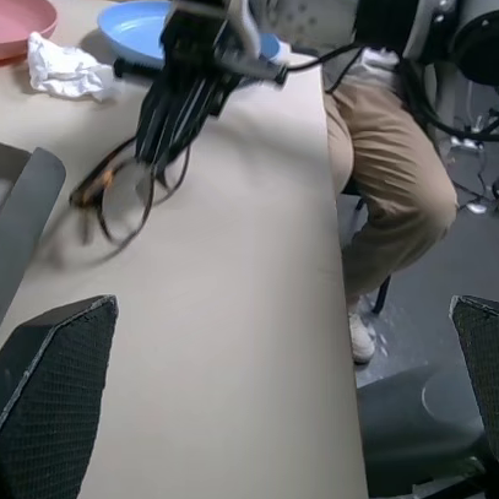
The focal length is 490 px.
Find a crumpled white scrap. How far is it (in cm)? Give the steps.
Position in the image: (68, 70)
Edge pixels: (28, 58), (114, 91)
Size in pixels = sqrt((114 - 28)^2 + (91 - 58)^2) = 92 px
Actual size: about 7.4 cm
Depth = focal length * actual size / size in pixels = 490 * 7.4 / 92 = 39.4 cm
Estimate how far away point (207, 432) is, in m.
0.21
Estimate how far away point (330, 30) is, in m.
0.34
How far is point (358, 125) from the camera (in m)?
0.90
